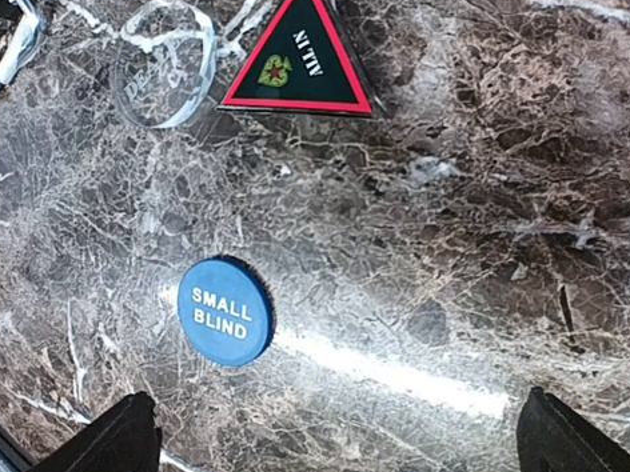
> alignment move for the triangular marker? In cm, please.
Aligning the claw with the triangular marker in the gripper's own frame takes 1.3 cm to the left and 6.0 cm up.
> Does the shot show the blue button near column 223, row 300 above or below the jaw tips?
In the shot, the blue button near column 223, row 300 is above the jaw tips.
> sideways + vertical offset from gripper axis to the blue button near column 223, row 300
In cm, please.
Aligning the claw with the blue button near column 223, row 300 in gripper coordinates takes 4.9 cm to the left and 3.3 cm down.
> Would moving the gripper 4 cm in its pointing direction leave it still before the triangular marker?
Yes
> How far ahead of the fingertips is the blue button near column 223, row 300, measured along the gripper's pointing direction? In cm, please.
Only counting the approach direction, the blue button near column 223, row 300 is forward of the fingertip plane by 8.6 cm.
